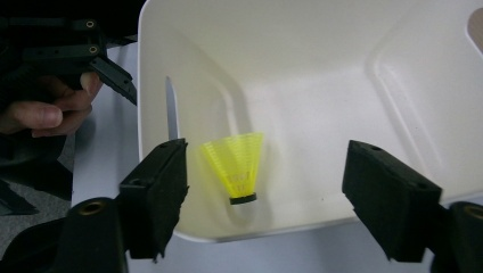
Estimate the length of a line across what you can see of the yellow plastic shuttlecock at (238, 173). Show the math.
Physical size ~ 6.0 cm
Edge pixels: (231, 137), (244, 202)
Size in pixels = sqrt((244 - 231)**2 + (202 - 137)**2) = 66 px
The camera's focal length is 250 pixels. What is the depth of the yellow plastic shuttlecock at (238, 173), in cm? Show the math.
Distance from the camera = focal length * physical size / size in pixels = 250 * 6.0 / 66 = 22.7 cm
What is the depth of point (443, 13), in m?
0.217
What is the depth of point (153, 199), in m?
0.070
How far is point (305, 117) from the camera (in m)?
0.285
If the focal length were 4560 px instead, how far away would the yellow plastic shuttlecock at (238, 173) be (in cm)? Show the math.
Distance from the camera = focal length * physical size / size in pixels = 4560 * 6.0 / 66 = 414.5 cm
